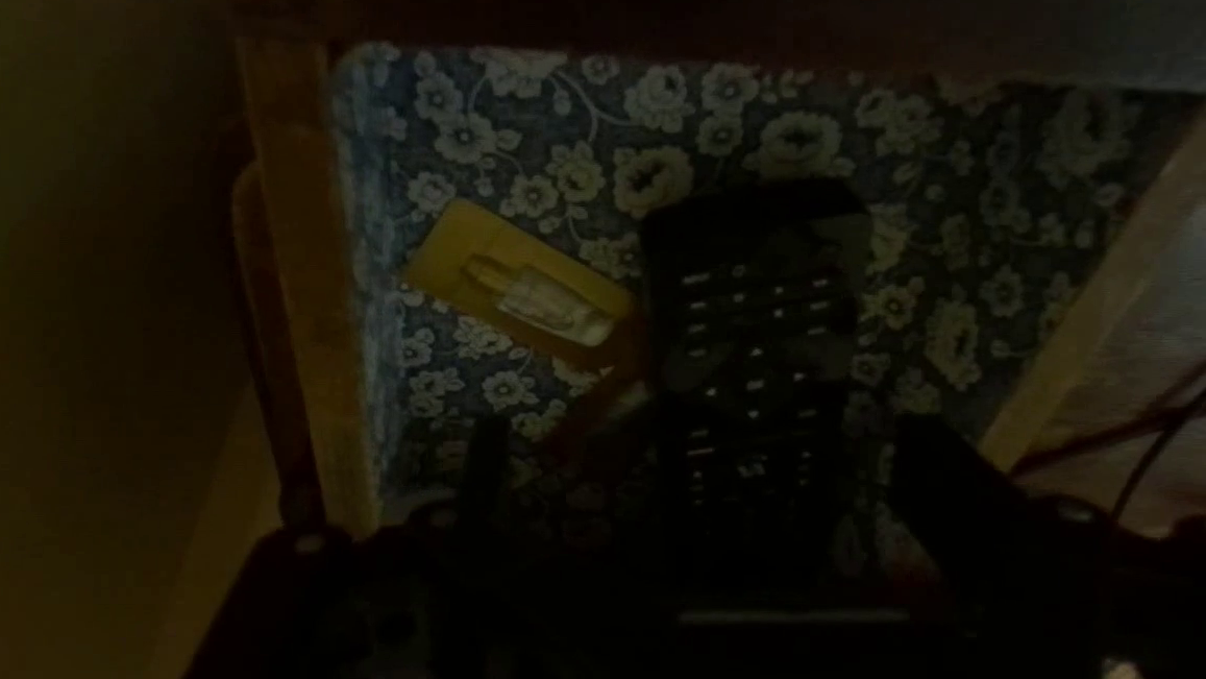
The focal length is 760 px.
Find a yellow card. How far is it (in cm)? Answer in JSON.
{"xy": [462, 247], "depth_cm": 20.0}
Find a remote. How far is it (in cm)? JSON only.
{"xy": [754, 370], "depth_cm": 20.4}
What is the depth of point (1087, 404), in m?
0.313
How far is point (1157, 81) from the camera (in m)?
0.127
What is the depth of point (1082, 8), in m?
0.118
